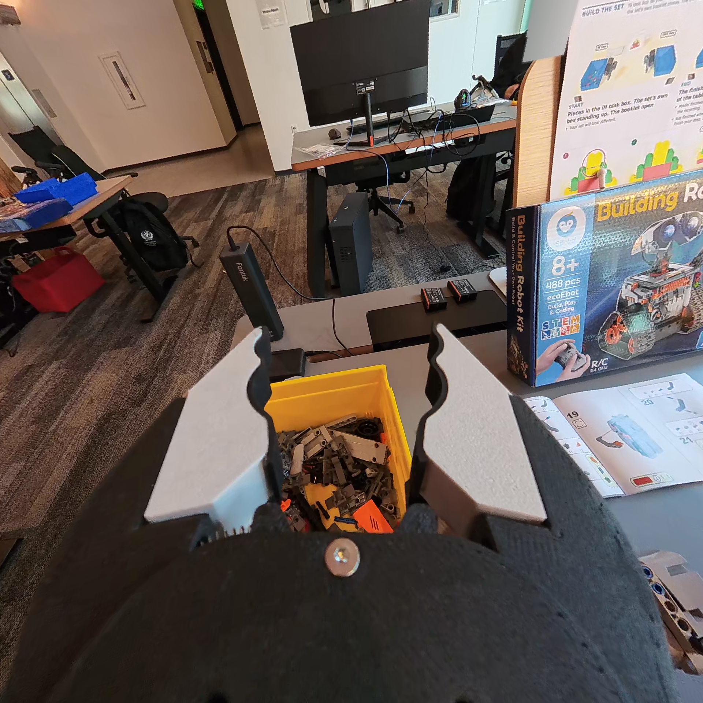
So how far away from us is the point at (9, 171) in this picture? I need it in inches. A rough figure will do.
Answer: 88 inches.
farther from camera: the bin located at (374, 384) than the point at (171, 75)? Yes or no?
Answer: No.
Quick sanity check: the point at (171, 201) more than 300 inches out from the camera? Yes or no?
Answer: No.
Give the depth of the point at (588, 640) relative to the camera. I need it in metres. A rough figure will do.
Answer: 0.04 metres.
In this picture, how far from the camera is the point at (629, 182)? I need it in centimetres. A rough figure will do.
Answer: Roughly 38 centimetres from the viewpoint.
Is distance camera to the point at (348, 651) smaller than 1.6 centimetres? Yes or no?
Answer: No.
